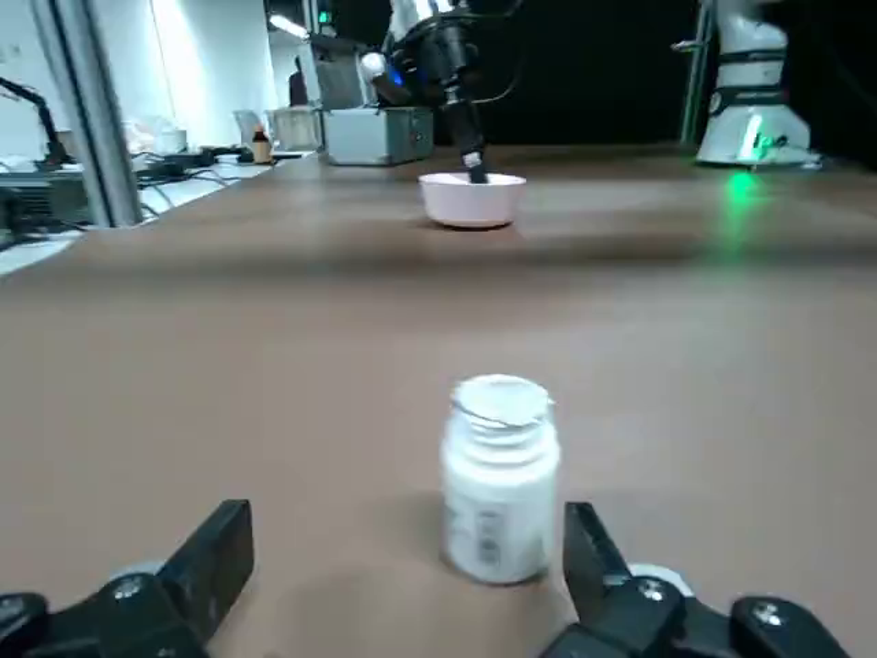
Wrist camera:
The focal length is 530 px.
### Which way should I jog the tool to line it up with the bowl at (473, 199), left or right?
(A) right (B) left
(A)

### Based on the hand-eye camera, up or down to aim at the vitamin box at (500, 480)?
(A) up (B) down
(A)

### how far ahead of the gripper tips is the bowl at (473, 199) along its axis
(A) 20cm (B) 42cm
(B)

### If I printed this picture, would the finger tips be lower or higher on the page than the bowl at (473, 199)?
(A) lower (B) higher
(A)

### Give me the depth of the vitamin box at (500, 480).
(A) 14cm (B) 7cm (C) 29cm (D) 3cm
(A)

